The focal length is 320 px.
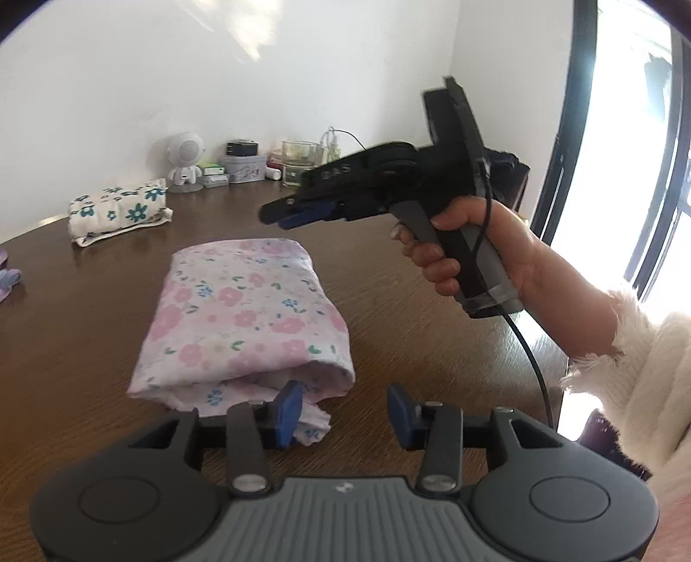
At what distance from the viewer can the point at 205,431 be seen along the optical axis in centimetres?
8.9

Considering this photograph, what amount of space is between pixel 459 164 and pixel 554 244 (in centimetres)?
144.4

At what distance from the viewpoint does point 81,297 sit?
0.825ft

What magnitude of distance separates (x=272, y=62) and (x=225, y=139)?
0.825ft

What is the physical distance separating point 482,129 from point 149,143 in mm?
1407

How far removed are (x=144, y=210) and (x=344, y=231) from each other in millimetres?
316

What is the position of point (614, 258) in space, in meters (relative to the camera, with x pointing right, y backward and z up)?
(1.269, -1.100, 0.256)

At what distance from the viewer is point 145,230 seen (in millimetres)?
406

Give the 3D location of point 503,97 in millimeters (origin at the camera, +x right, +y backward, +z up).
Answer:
(752, -1135, 1021)

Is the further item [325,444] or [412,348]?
[412,348]

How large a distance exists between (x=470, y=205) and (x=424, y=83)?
1.346m

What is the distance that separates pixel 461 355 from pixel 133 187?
0.537m

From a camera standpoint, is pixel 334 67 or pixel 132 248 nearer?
pixel 132 248

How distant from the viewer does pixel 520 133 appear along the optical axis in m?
1.165

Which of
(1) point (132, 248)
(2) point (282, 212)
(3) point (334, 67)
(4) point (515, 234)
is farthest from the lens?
(3) point (334, 67)

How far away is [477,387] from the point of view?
24.1 cm

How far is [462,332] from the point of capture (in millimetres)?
303

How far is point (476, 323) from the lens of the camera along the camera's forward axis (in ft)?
1.054

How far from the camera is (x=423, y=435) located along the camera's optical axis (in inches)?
3.74

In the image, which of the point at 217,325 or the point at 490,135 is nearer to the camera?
the point at 217,325

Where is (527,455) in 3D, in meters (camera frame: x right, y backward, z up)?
(0.044, -0.063, -0.035)

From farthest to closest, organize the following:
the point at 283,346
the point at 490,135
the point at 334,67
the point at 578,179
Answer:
1. the point at 490,135
2. the point at 578,179
3. the point at 334,67
4. the point at 283,346

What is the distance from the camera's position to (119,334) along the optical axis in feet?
0.732
